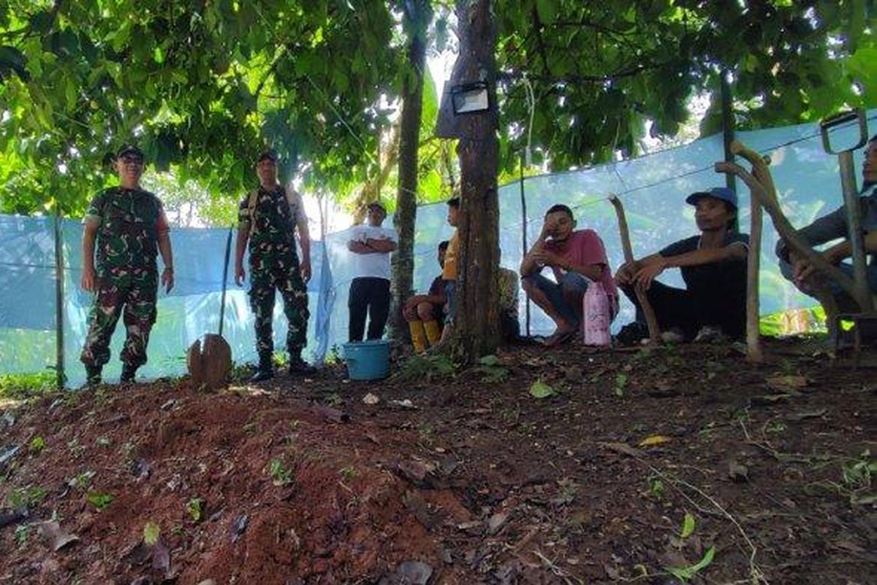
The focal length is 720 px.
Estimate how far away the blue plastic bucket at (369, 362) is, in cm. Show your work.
Edges: (343, 359), (390, 359)
Physical size: about 26.7 cm
Size in pixels = 390 - 343 = 47 px
Depth = focal length * physical size / size in pixels = 720 * 26.7 / 47 = 409.0 cm
